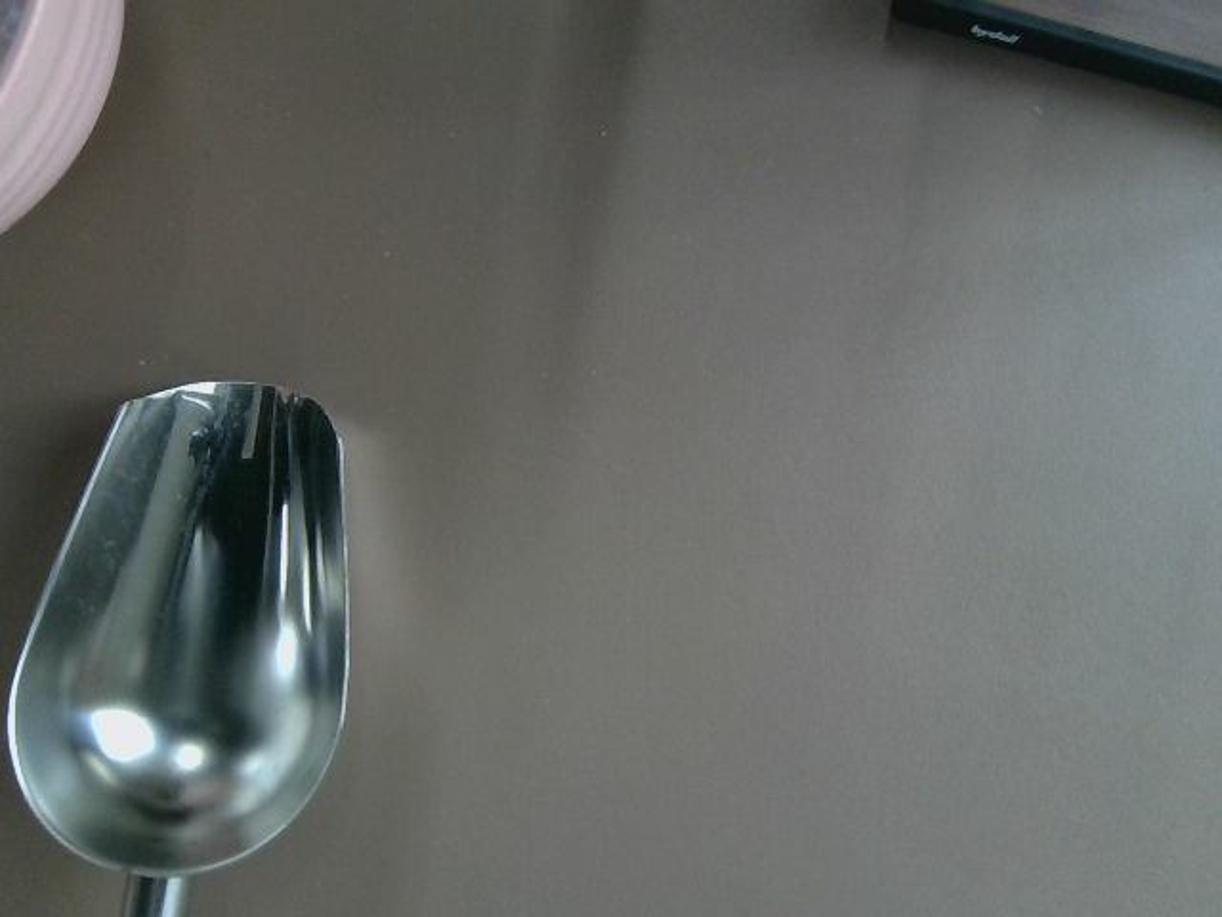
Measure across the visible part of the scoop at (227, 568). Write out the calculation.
True span: about 14.7 cm
Edge pixels: (114, 868), (293, 394)
Span in the image = sqrt((293 - 114)^2 + (868 - 394)^2) = 507 px
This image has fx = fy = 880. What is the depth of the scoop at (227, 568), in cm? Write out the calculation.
Depth = focal length * true span / span in the image = 880 * 14.7 / 507 = 25.5 cm
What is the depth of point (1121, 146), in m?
0.302
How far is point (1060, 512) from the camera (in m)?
0.308
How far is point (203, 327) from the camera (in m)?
0.293
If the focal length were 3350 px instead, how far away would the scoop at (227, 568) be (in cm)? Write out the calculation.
Depth = focal length * true span / span in the image = 3350 * 14.7 / 507 = 97.1 cm
